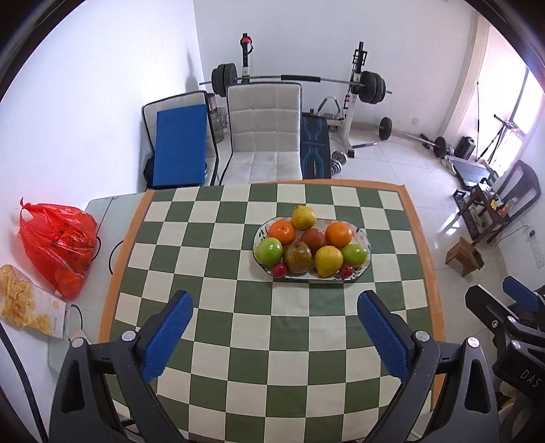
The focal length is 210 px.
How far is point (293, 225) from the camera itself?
0.48 metres

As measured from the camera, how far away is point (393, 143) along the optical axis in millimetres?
2060

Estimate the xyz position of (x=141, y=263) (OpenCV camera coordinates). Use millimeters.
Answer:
(-351, 86, 471)

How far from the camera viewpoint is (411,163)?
1.86 m

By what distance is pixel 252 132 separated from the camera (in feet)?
3.57

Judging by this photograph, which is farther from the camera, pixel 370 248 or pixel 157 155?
pixel 157 155

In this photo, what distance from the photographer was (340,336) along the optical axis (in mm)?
383

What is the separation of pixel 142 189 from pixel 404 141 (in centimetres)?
282.1

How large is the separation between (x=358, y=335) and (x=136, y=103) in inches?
54.81

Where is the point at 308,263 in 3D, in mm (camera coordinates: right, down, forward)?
(69, 64, 416)

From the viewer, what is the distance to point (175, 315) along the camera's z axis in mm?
90

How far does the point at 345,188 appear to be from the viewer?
0.60m

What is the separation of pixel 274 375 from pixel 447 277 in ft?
5.08

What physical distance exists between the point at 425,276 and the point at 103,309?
2.848 ft

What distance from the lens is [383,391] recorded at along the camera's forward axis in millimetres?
304

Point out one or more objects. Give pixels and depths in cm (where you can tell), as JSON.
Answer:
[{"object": "snack box", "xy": [31, 303]}, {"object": "brown pear", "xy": [297, 257], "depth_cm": 41.0}, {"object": "white padded chair", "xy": [264, 136], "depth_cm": 110.8}, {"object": "oval patterned plate", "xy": [363, 237], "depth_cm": 48.1}, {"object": "red plastic bag", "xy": [58, 242]}, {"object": "dark red fruit", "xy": [313, 239], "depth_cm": 44.2}]

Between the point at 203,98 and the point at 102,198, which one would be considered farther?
the point at 203,98

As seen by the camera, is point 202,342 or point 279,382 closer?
point 279,382
